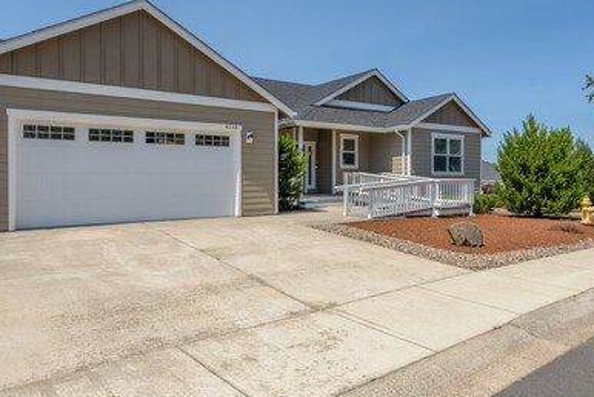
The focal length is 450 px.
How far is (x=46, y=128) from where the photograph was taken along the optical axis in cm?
1117

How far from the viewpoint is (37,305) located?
5.74 meters

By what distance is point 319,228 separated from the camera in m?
10.9

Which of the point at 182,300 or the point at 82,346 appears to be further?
the point at 182,300

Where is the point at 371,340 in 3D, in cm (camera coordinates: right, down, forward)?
(74, 137, 437)

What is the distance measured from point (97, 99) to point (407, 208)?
846 cm

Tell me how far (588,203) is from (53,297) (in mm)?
13698

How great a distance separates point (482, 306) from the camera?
5260 mm

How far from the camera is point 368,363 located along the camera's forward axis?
3862 millimetres

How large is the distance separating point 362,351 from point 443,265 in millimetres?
3990

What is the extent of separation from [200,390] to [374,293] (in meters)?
2.97

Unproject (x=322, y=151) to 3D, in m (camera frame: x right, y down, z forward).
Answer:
(1.16, -2.00, 18.92)

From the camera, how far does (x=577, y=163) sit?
13.2 metres

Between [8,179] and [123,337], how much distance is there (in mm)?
7665

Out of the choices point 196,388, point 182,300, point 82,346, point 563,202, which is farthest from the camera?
point 563,202

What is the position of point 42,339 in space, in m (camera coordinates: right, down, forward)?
(-2.30, 1.29, 4.71)

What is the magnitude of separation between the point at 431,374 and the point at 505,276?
12.6 feet

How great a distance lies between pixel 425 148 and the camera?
18.0m

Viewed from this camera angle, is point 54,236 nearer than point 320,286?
No

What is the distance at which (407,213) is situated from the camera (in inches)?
515

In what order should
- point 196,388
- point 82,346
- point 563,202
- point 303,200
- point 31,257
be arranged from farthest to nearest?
point 303,200, point 563,202, point 31,257, point 82,346, point 196,388

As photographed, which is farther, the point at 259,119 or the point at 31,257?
the point at 259,119

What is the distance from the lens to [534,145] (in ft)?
44.3
